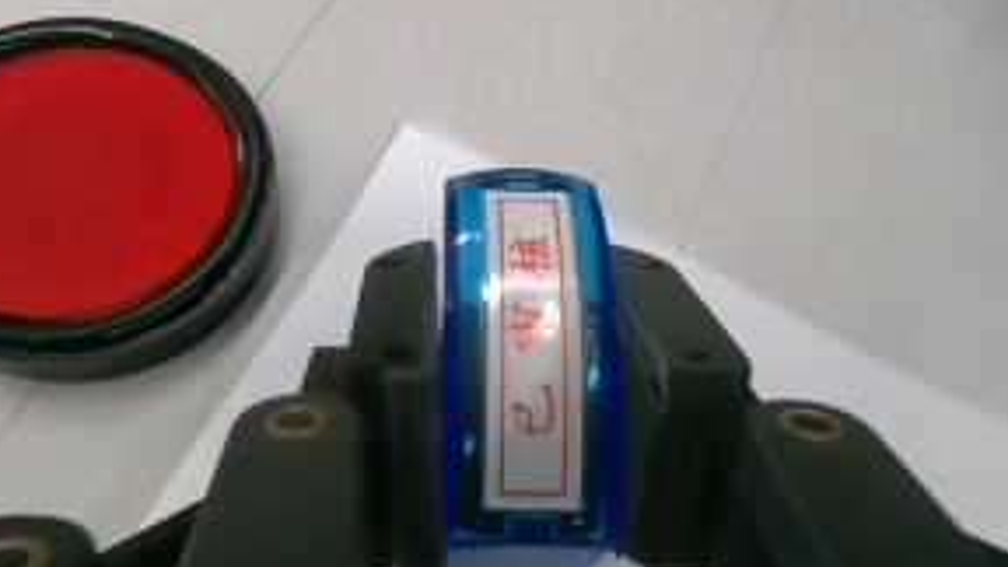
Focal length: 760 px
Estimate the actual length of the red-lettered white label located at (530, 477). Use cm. Somewhere around 4.0cm.
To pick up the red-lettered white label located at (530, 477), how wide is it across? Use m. Around 0.011m, I'd say.
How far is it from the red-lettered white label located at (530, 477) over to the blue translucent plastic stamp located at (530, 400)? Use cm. Straight line: 0.9cm.
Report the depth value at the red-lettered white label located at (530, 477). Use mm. Maybe 93mm.
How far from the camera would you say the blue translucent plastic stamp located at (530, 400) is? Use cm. Estimated at 9.2cm.
